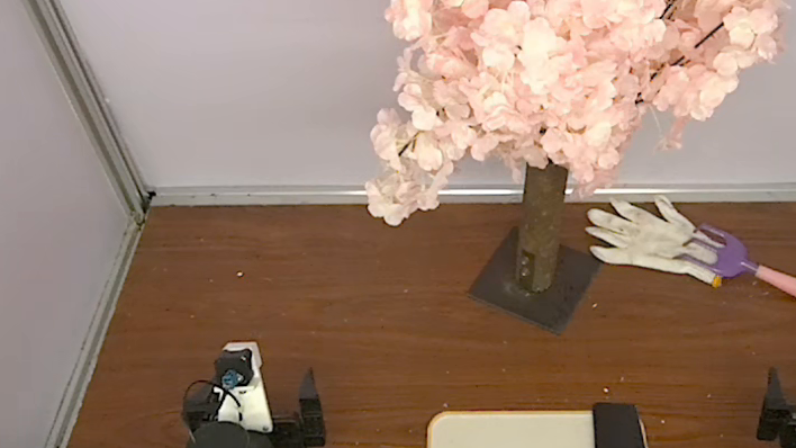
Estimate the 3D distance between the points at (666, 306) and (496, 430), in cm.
30.5
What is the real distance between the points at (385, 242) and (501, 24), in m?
0.621
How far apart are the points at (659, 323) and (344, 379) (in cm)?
42.3
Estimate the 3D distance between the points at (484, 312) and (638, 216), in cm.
28.2
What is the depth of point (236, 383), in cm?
77.9
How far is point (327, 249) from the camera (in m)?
1.170
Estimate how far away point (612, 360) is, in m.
1.042
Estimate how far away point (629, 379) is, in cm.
103.7
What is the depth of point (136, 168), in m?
1.250
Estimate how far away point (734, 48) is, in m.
0.712
